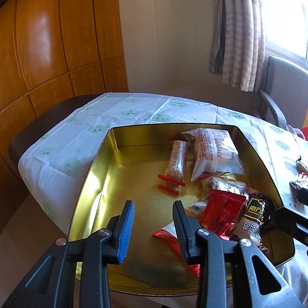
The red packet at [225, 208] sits 0.15 m from the camera.
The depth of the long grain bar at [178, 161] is 0.24 m.
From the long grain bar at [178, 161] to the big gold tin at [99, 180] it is 0.14 m.
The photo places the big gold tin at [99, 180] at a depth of 0.23 m.
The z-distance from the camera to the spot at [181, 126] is 0.29 m.
